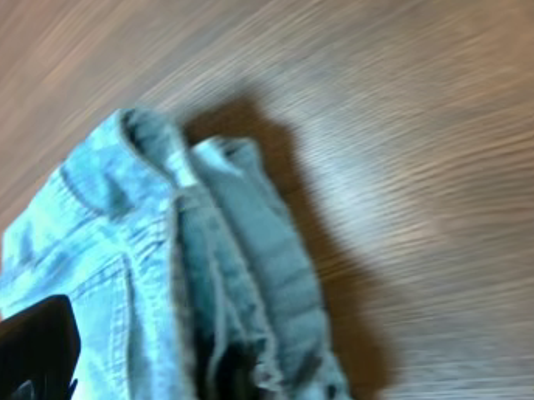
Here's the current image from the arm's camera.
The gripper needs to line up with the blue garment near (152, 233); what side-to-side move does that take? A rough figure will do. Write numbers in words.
left by nine centimetres
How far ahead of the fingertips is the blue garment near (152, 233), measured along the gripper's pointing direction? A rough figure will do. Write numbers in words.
fifteen centimetres
